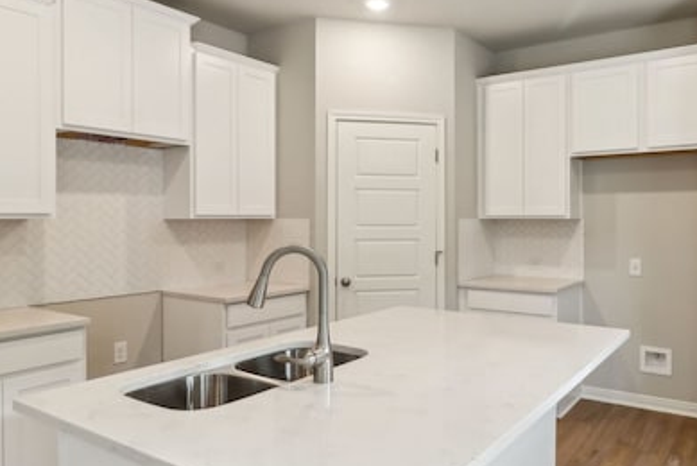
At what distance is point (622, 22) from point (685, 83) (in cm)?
71

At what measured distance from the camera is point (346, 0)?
3572mm

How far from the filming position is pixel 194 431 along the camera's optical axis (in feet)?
4.08

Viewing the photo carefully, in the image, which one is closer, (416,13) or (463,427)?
(463,427)

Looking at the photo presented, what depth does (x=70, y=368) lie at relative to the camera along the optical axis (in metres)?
2.76

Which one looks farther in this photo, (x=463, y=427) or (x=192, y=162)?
(x=192, y=162)

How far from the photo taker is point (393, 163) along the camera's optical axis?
391 cm

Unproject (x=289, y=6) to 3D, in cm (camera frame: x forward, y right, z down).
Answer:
(371, -36, -146)

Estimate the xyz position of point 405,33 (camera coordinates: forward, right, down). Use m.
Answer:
(3.96, 0.42, -1.42)

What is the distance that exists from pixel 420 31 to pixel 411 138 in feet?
2.57

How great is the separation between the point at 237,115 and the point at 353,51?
35.6 inches

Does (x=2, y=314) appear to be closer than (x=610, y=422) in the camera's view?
Yes

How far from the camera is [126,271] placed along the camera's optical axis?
3.60m

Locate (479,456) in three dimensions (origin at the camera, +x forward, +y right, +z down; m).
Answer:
(1.06, 0.25, 0.43)

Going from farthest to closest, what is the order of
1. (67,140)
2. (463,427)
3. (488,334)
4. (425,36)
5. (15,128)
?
(425,36) > (67,140) > (15,128) > (488,334) > (463,427)

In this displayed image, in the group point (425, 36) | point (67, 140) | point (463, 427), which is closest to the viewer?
point (463, 427)

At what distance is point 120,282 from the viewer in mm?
3575

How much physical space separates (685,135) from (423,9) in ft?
6.12

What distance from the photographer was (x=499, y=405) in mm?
1313

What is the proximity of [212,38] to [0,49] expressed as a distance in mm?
1568

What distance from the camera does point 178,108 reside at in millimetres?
3466

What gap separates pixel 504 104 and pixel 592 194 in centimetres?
95

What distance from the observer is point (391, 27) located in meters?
3.94
